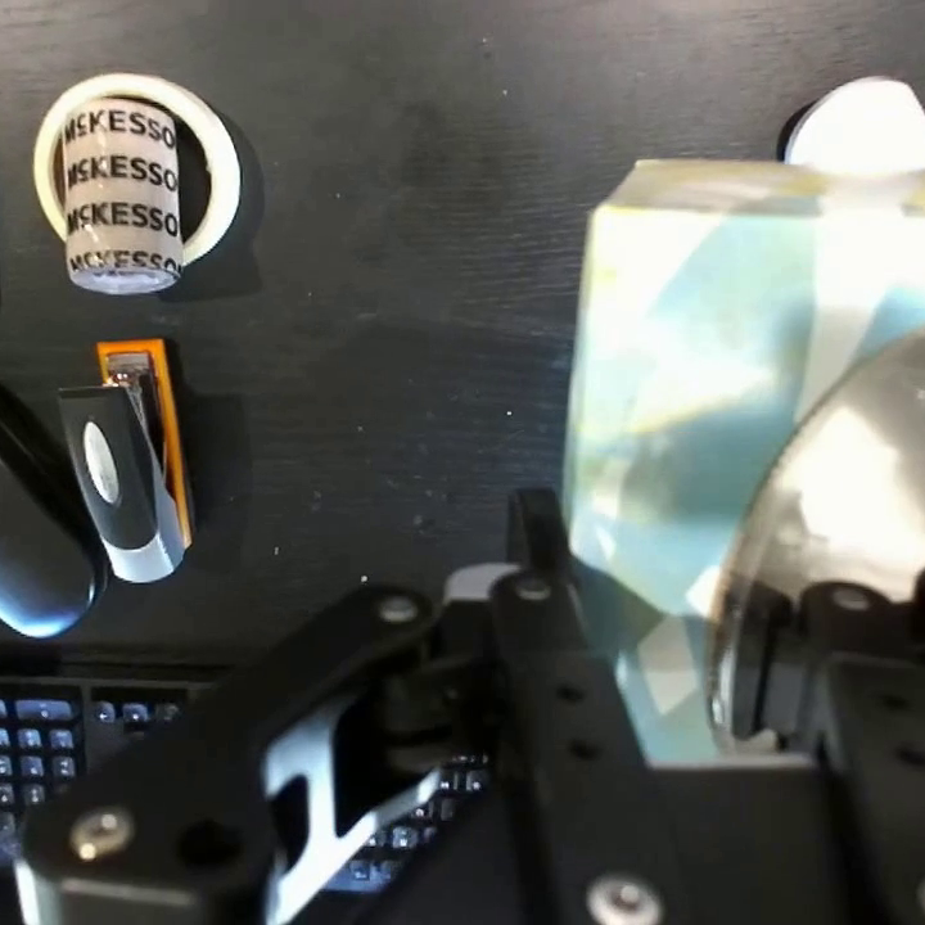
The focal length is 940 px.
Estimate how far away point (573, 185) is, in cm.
47.2
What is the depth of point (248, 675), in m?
0.108
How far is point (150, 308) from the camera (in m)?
0.501
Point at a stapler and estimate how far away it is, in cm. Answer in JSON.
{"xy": [118, 415], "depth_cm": 43.7}
